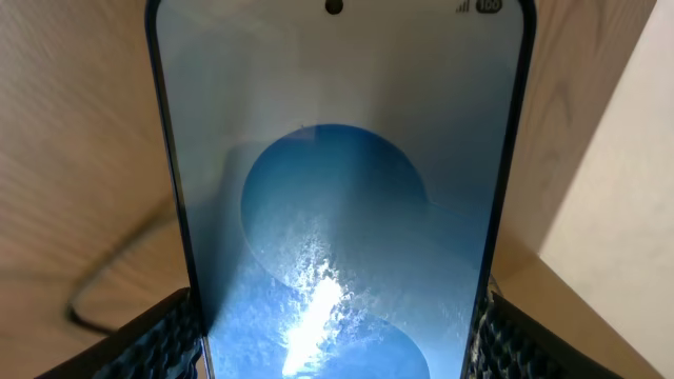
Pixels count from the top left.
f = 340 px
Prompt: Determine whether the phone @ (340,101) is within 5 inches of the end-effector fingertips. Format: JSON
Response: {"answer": true}

